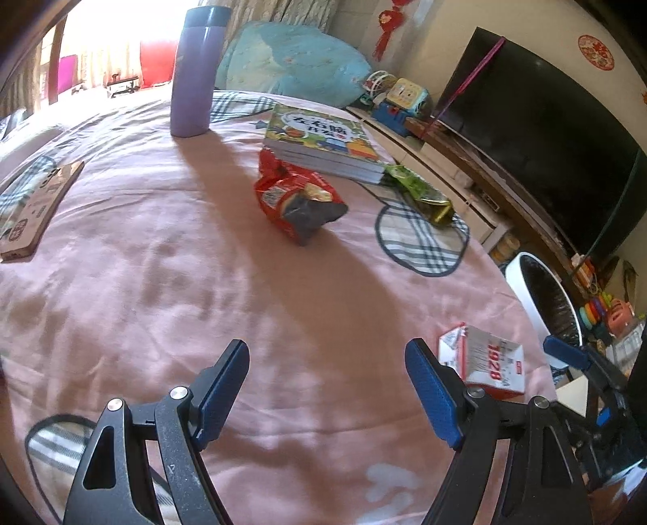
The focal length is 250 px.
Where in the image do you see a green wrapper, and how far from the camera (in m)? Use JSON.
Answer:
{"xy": [421, 194], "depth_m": 0.320}

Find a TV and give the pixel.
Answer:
(538, 133)

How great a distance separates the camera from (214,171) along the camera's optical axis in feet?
0.854

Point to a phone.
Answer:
(37, 206)

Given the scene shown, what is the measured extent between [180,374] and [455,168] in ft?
4.185

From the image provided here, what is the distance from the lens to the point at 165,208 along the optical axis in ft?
0.675

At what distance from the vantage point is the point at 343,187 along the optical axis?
0.308 m

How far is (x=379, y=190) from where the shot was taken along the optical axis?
0.328 metres

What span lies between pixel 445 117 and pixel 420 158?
1.093 feet

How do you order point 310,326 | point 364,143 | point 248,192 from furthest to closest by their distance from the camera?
point 364,143
point 248,192
point 310,326

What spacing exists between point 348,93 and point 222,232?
1550mm

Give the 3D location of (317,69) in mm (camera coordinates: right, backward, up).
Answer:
(-35, -1207, 1245)

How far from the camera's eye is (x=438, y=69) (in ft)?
3.399

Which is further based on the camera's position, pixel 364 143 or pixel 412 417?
pixel 364 143

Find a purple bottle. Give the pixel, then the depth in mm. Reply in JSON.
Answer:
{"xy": [198, 72], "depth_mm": 233}

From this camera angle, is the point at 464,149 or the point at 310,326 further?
the point at 464,149

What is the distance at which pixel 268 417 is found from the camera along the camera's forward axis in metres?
0.131

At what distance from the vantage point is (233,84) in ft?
4.546

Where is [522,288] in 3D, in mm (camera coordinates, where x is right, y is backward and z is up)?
(273, -272, -24)

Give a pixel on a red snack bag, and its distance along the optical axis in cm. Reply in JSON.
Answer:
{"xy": [297, 200], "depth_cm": 19.1}

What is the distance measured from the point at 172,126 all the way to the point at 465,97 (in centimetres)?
135.1

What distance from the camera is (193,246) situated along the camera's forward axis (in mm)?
191
